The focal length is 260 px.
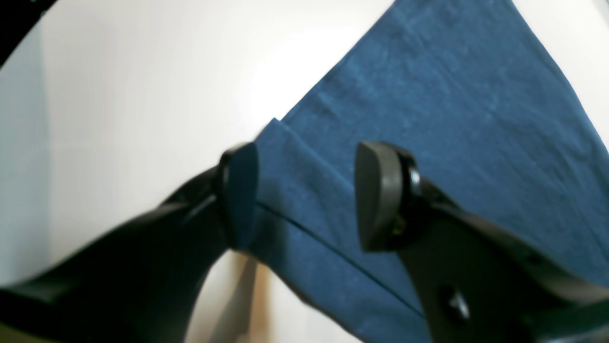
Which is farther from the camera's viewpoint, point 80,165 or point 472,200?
point 472,200

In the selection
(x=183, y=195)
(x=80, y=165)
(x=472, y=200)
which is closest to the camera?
(x=183, y=195)

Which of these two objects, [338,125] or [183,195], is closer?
[183,195]

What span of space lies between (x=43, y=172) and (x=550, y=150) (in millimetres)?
426

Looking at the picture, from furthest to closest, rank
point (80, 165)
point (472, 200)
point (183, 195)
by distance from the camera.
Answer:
1. point (472, 200)
2. point (80, 165)
3. point (183, 195)

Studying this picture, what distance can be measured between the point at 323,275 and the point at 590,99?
1.139 feet

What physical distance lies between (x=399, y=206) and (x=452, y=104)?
0.197 metres

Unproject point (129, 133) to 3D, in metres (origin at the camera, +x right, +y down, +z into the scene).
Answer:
(-0.125, -0.029, 0.179)

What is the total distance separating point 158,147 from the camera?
18.2 centimetres

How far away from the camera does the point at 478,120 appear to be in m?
0.240

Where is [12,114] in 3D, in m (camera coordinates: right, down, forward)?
(-0.194, -0.039, 0.165)

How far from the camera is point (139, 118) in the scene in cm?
18.1

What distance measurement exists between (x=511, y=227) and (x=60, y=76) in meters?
0.383

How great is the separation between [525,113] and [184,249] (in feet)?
1.043

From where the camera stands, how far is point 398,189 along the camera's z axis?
0.267ft

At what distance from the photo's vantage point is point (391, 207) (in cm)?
8.3

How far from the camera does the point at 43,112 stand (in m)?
0.169

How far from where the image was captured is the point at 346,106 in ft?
0.701

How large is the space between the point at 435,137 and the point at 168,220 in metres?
0.224

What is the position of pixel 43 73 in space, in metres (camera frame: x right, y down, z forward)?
(-0.180, -0.068, 0.171)

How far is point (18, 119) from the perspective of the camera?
0.165 metres

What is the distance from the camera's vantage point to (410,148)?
0.732 feet
